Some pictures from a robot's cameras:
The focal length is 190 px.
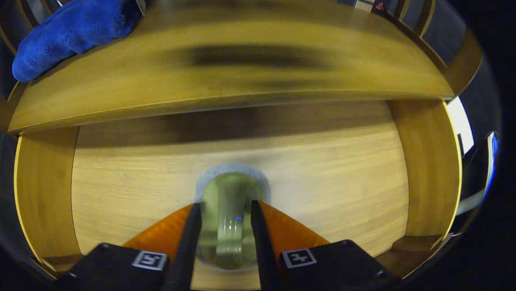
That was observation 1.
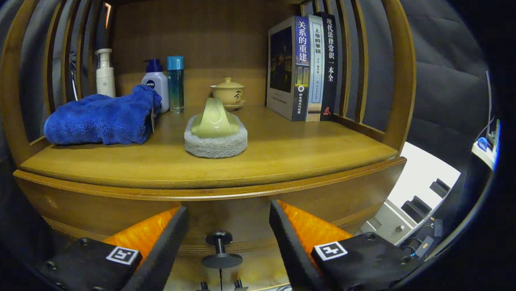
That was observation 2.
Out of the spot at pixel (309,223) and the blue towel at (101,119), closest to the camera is the spot at pixel (309,223).
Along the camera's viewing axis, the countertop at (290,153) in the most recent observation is 224 mm out.
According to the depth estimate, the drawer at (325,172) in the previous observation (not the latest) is 210 mm from the camera.
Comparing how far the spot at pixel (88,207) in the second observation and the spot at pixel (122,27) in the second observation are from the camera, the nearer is the spot at pixel (88,207) in the second observation.
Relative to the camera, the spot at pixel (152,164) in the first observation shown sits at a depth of 196 mm.
